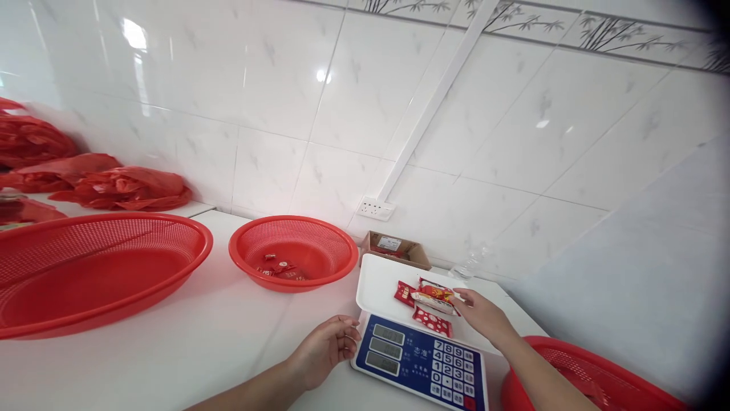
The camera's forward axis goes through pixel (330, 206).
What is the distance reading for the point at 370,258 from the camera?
20.70 inches

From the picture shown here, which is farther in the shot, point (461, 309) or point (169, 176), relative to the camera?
point (169, 176)

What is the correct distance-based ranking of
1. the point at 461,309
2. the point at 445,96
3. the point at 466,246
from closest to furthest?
the point at 461,309 → the point at 445,96 → the point at 466,246

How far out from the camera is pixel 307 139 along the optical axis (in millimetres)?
589

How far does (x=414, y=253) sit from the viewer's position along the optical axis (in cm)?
69.3

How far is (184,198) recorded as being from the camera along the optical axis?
0.733 metres

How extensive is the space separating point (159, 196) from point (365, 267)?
76.8cm

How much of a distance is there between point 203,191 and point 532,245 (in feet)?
4.243

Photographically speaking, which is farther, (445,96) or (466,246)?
(466,246)

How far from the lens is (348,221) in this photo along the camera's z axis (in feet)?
2.302

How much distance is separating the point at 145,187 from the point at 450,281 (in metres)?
1.041

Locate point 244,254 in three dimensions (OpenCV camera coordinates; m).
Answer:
(-0.240, 0.177, 0.503)

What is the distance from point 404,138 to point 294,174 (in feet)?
1.277

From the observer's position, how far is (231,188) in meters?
0.738

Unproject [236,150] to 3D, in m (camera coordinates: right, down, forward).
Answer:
(-0.342, -0.266, 0.651)

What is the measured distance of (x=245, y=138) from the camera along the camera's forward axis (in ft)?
2.040

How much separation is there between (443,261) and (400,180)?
1.532 feet

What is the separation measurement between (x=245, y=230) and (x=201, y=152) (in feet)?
1.527

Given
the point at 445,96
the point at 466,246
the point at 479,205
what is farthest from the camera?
the point at 466,246

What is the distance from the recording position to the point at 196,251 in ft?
1.397

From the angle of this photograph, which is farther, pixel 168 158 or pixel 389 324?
pixel 168 158

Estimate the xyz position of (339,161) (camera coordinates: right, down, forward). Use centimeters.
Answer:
(3.0, -19.8, 60.4)

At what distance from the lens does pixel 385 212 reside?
2.080ft
